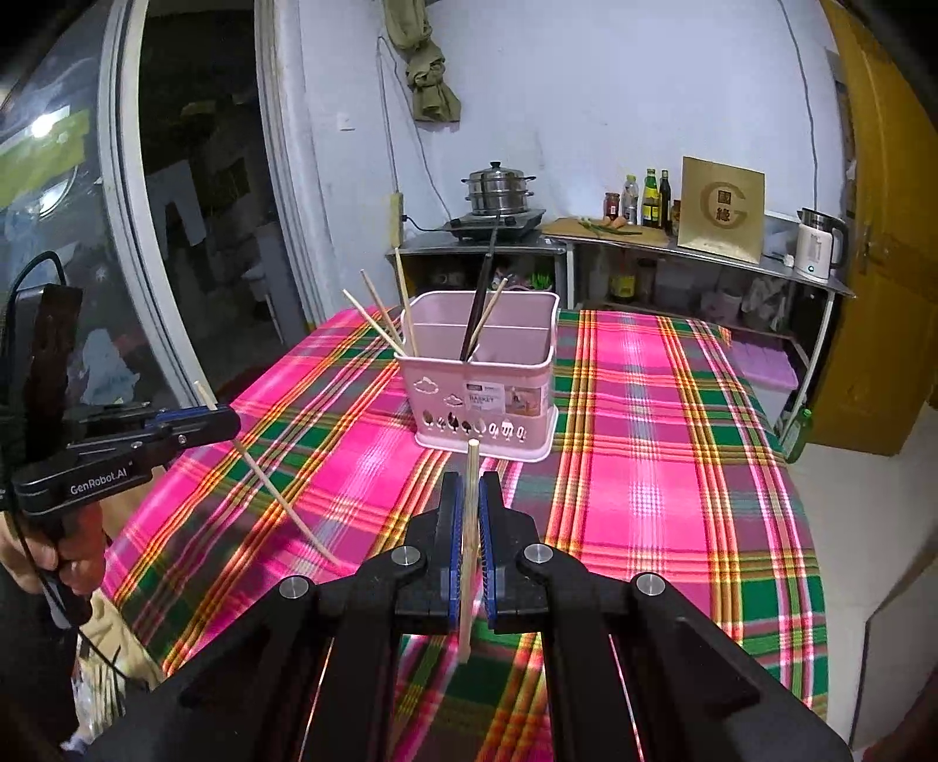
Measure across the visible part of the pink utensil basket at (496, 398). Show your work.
Real span ≈ 14.0 cm
Opposite edges: (402, 374), (553, 377)
Apparent span = sqrt((553 - 402)^2 + (377 - 374)^2) = 151 px
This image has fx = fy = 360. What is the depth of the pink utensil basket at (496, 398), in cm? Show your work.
Depth = focal length * real span / apparent span = 360 * 14.0 / 151 = 33.4 cm
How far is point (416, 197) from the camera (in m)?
1.459
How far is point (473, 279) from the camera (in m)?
1.484
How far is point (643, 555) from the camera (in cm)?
24.4
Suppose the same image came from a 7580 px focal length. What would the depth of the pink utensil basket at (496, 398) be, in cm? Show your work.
Depth = focal length * real span / apparent span = 7580 * 14.0 / 151 = 702.8 cm
